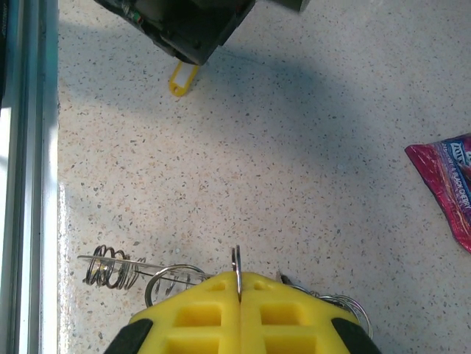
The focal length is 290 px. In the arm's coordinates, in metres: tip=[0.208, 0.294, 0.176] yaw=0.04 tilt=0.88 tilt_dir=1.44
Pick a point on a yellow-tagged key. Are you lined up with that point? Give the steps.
Yellow-tagged key: pixel (185, 71)
Spot straight below the gripper: (201, 298)
Gap right in the picture ≈ -0.027 m
Gap up in the picture ≈ 0.217 m
Picture right, in the arm's axes = (cos(yaw), sin(yaw)) = (cos(0.04), sin(0.04)) = (0.999, 0.040)
Picture up, in the arm's axes = (-sin(yaw), cos(yaw)) = (-0.040, 0.999)
Move = gap right × picture right + gap up × picture up = -0.027 × (0.999, 0.040) + 0.217 × (-0.040, 0.999) = (-0.036, 0.216) m
Target = tip + move = (0.208, 0.294) + (-0.036, 0.216) = (0.172, 0.510) m
Distance to move = √((-0.036)² + 0.216²) = 0.219 m
Lined up (within 0.02 m)? 0.219 ≥ 0.02, so no
